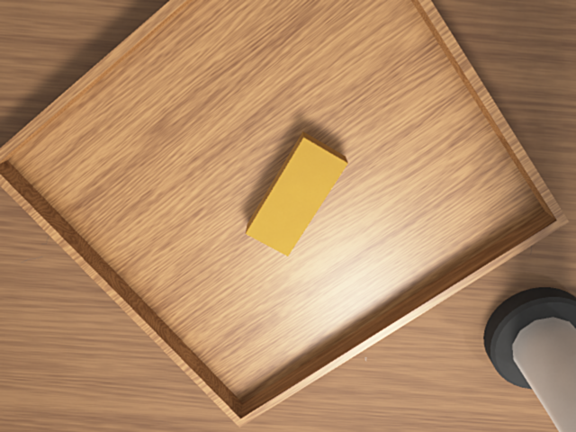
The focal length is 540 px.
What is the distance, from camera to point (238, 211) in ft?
1.40

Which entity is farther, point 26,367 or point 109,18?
point 26,367

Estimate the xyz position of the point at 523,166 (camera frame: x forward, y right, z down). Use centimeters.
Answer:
(39.1, 17.0, -3.5)

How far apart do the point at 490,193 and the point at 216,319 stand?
24.5cm

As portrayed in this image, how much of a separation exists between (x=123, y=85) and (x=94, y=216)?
107 mm

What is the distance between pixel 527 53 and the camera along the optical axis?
38.6cm

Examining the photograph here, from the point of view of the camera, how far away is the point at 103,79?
0.39 m

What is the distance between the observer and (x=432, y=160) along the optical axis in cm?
41.1

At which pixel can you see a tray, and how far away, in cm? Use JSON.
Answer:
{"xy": [214, 146], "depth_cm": 40.7}

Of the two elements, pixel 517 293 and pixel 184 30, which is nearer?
pixel 184 30

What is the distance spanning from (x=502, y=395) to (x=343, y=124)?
0.29 metres

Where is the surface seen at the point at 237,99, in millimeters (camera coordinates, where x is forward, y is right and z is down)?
(395, -37, -85)

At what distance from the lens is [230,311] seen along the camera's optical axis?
17.98 inches

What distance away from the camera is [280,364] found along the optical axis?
47.5 cm

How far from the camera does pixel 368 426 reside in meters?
0.50

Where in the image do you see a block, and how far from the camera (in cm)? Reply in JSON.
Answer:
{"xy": [296, 193], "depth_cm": 39.8}

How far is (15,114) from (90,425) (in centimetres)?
28.8

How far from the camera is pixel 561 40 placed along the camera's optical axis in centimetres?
38.3

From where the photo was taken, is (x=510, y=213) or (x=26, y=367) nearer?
(x=510, y=213)
